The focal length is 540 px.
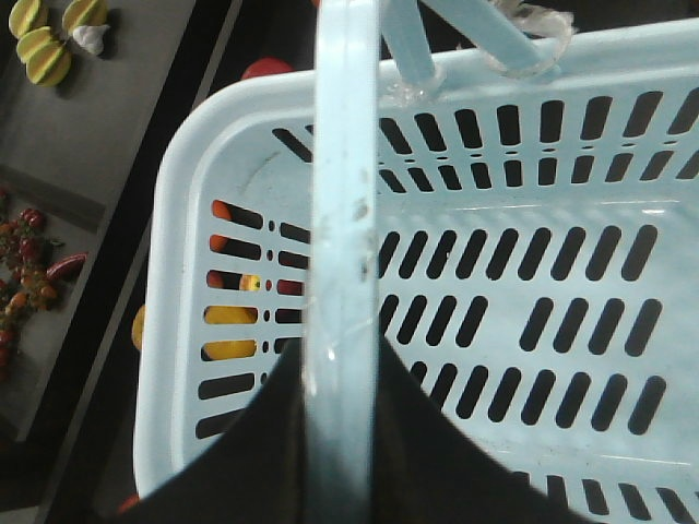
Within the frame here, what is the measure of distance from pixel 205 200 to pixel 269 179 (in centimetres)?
4.3

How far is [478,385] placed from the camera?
1.061 feet

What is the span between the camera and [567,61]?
0.616ft

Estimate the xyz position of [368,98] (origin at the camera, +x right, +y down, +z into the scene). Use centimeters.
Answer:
(0.6, -2.8, 10.8)

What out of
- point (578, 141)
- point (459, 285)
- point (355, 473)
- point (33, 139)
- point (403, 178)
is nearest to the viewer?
point (355, 473)

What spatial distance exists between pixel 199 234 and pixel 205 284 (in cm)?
2.4

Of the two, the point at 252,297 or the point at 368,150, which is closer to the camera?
the point at 368,150

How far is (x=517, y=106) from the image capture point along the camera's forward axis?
0.735 feet

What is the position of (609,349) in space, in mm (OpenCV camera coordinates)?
(150, 61, 300)

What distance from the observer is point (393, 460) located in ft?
0.26

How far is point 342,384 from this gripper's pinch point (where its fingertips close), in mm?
30

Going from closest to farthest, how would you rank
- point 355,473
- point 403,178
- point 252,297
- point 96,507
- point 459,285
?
point 355,473, point 252,297, point 403,178, point 459,285, point 96,507

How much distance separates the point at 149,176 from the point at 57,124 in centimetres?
40.4

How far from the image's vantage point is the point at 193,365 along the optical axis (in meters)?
0.24

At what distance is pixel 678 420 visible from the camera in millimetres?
281

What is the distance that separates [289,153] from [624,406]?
22.3 cm

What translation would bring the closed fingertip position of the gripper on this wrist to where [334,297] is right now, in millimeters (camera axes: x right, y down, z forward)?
(-1, -20, -25)

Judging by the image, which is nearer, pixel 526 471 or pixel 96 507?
pixel 526 471

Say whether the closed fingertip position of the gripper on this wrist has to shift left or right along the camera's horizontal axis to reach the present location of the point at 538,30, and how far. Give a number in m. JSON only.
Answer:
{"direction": "right", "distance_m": 0.067}

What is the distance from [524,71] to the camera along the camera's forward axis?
18.7 centimetres

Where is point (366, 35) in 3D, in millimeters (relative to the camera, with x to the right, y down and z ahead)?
(6, -41, 111)

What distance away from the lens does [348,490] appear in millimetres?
84

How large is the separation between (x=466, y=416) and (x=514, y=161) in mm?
154

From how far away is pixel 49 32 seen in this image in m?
1.15

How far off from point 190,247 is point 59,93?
1087mm

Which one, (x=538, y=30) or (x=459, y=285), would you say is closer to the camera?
(x=538, y=30)

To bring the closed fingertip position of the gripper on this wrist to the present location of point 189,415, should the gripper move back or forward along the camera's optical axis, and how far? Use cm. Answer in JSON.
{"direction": "forward", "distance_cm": 11.7}
